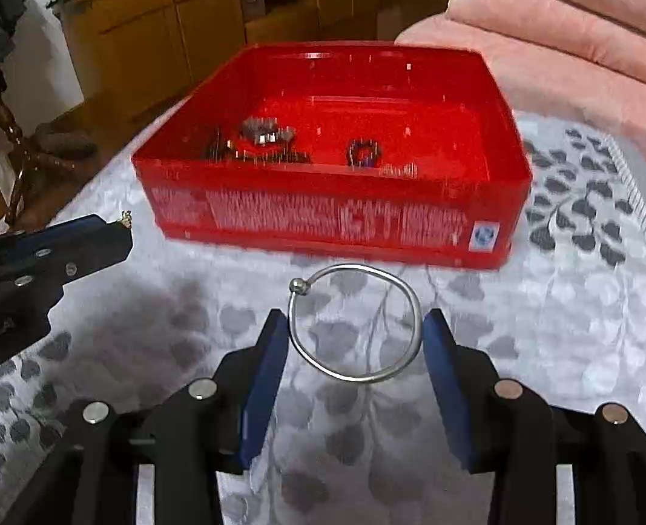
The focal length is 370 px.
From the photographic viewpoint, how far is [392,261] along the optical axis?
0.227m

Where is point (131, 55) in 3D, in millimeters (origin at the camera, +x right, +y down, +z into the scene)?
(-821, -826, 1217)

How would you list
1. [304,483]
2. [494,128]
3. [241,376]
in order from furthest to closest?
[494,128]
[304,483]
[241,376]

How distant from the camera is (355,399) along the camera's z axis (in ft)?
0.579

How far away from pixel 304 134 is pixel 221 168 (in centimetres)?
16.1

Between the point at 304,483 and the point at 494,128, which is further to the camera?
the point at 494,128

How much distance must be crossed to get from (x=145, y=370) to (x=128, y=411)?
0.027 m

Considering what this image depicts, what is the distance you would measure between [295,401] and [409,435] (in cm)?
5.8

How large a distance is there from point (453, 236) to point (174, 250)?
7.39 inches

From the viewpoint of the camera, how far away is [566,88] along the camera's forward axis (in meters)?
0.536

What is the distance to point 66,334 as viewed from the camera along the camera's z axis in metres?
0.209

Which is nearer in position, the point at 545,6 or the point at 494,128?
the point at 494,128

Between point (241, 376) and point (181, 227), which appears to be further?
point (181, 227)

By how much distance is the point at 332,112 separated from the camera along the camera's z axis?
1.189ft

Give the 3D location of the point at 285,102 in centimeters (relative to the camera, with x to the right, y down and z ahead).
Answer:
(-4.4, -17.7, 38.8)

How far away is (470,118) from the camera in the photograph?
339 millimetres

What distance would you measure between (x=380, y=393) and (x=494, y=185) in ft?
0.390

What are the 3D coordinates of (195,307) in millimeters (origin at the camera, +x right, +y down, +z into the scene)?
(-79, 28, 220)

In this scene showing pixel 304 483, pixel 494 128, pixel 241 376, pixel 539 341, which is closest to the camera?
pixel 241 376

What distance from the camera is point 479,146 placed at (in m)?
0.306

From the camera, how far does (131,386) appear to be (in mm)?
186

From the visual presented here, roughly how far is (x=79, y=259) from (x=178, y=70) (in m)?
1.667

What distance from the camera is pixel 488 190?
172mm
